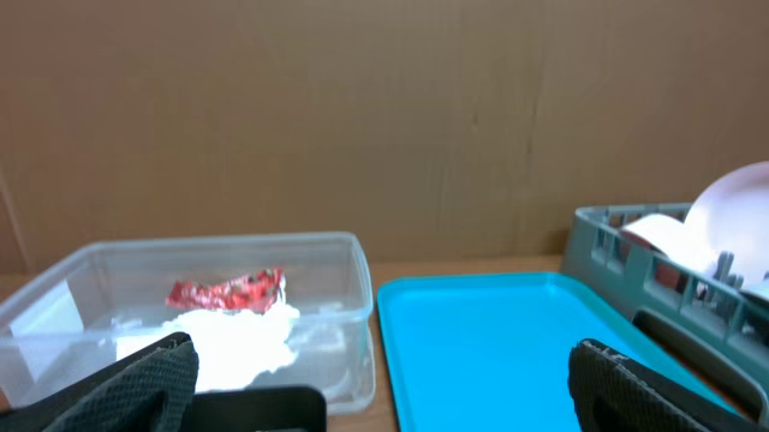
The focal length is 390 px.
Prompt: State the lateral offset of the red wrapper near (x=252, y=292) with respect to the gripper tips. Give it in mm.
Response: It comes to 163 millimetres left.

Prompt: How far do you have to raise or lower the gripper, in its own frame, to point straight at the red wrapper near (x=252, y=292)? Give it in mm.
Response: The gripper should go 223 millimetres down.

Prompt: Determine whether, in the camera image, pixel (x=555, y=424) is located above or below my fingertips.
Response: Pixel (x=555, y=424) appears below the fingertips in the camera image.

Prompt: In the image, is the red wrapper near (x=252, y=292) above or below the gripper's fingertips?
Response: The red wrapper near (x=252, y=292) appears above the gripper's fingertips in the image.

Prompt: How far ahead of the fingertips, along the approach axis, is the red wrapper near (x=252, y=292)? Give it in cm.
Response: Close to 32.0 centimetres.

